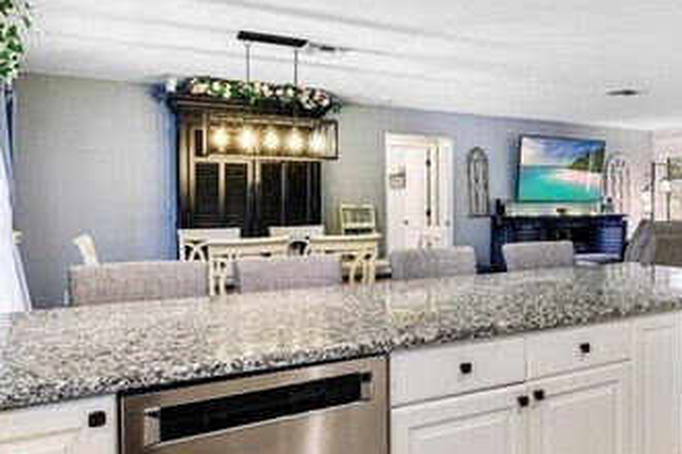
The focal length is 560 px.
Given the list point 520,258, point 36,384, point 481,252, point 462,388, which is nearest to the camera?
point 36,384

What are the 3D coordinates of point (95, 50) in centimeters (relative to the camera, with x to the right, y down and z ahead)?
(-180, -137, 476)

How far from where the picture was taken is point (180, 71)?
212 inches

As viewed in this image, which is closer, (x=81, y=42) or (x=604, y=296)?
(x=604, y=296)

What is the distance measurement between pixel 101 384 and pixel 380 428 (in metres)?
0.68

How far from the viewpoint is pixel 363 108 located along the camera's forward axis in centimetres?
683

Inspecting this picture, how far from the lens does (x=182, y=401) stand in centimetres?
142

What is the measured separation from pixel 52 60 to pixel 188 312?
13.0 feet

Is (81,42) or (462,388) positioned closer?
(462,388)

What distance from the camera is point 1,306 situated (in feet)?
15.0

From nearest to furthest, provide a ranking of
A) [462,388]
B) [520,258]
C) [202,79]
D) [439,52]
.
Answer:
1. [462,388]
2. [520,258]
3. [439,52]
4. [202,79]

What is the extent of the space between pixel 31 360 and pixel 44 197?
473 centimetres

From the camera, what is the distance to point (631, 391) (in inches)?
72.8

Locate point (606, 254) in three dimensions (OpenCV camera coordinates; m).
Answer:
(3.83, 0.41, 7.49)

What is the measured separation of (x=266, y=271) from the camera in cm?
261

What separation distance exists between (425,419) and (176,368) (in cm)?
68

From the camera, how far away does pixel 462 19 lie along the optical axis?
3479mm

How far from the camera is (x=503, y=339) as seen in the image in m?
1.69

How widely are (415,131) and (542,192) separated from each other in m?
2.15

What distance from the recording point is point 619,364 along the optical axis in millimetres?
1825

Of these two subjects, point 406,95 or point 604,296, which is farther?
point 406,95

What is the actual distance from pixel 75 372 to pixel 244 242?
9.41ft

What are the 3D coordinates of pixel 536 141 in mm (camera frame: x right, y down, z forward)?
(2803, -1216, 7553)
